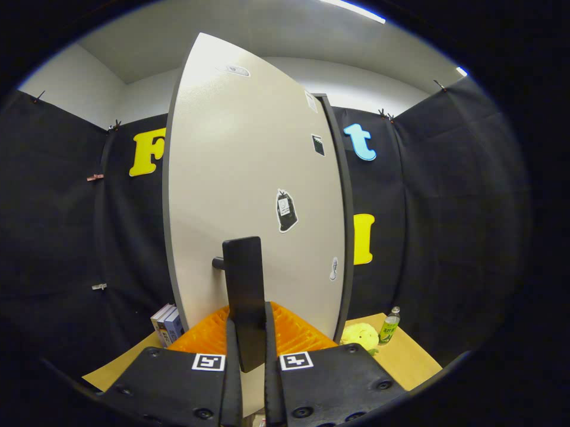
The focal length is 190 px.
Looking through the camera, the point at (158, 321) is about four hundred twenty-two millimetres away.
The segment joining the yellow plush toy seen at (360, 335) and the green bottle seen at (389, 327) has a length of one hundred fifteen millimetres.
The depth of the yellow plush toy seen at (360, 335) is five hundred twelve millimetres.
